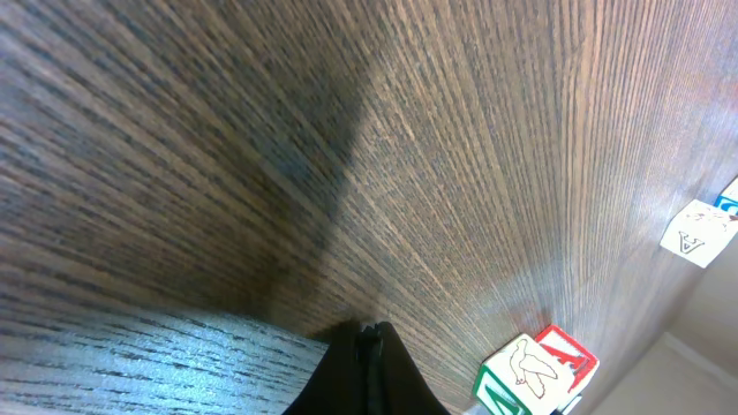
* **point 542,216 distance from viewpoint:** 5.1 inches.
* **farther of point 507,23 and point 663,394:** Point 663,394.
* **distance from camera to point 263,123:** 2.2 inches.
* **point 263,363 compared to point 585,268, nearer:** Point 263,363.
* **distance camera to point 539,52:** 3.3 inches.
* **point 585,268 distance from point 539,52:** 5.9 inches.
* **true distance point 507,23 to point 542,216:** 3.0 inches.
